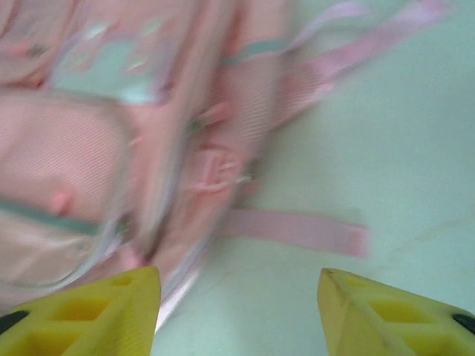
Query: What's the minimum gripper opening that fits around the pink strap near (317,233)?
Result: 2.6 cm.
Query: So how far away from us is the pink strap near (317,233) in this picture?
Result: 25.1 cm.
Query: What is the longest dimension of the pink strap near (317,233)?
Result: 12.1 cm.
